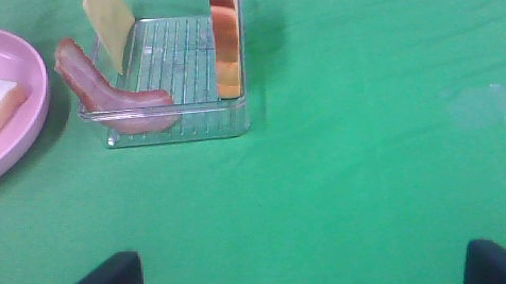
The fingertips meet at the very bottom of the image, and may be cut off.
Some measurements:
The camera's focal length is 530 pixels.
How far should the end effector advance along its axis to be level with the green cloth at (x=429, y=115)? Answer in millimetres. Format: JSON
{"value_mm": 345}
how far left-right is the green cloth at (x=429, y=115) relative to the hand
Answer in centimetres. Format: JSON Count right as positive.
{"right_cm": 12.5}
